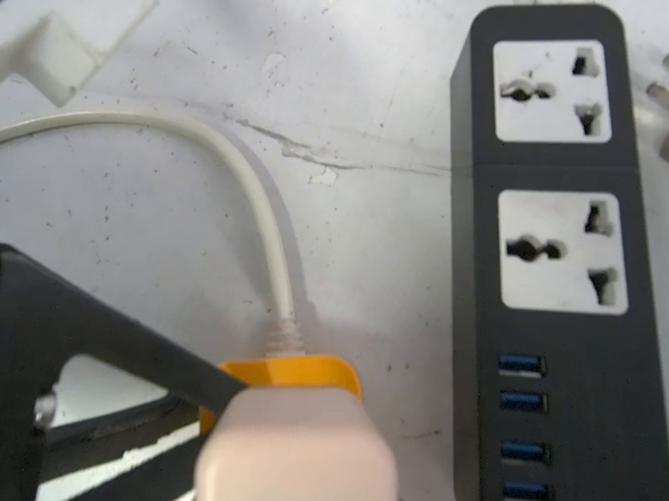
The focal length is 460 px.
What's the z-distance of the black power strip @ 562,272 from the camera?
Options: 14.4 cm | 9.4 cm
14.4 cm
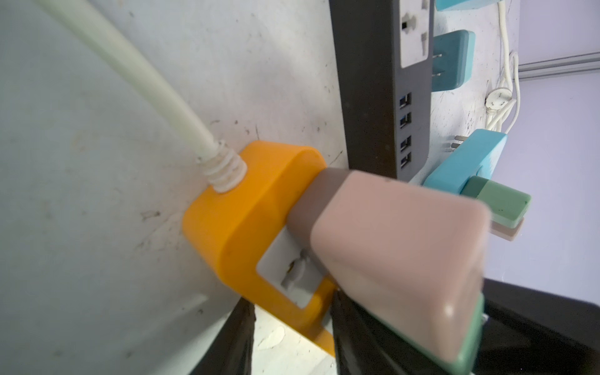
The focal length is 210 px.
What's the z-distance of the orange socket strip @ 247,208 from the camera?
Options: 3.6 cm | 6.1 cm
6.1 cm
